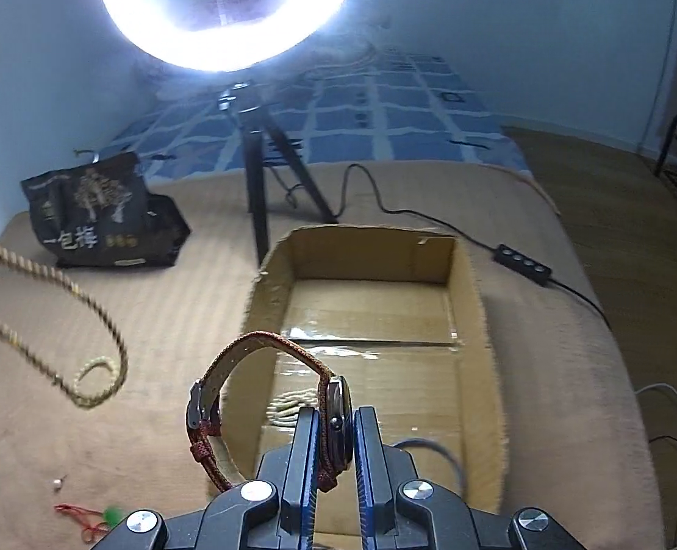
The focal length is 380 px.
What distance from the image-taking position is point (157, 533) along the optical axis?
0.055 meters

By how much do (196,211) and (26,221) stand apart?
427mm

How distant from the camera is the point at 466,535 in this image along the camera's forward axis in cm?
5.6

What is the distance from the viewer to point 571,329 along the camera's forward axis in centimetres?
32.7

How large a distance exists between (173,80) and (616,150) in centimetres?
194.7

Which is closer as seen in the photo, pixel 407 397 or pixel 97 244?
pixel 407 397

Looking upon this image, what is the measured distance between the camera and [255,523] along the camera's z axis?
0.065 meters

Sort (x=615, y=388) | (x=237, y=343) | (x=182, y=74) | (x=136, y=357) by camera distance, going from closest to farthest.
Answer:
(x=237, y=343) → (x=615, y=388) → (x=136, y=357) → (x=182, y=74)

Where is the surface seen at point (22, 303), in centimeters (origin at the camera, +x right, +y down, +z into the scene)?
(-46.3, 2.5, 40.6)

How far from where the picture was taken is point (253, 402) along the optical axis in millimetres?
263

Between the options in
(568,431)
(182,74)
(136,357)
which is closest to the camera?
(568,431)

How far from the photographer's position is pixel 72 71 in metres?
0.684

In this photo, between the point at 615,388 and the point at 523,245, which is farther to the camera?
the point at 523,245

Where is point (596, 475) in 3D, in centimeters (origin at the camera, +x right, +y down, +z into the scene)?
(21.3, 15.6, 21.9)

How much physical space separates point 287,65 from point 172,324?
0.928 meters

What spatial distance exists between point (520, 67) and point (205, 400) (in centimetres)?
177.0

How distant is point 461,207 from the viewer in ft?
1.565

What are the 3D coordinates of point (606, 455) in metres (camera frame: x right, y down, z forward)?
(0.230, 0.144, 0.231)

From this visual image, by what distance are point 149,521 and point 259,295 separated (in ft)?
0.822

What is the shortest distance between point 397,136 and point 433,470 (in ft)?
1.957

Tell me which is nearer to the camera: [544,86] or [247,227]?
[247,227]

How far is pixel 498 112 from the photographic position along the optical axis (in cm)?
150.3

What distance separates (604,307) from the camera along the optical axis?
76.5cm
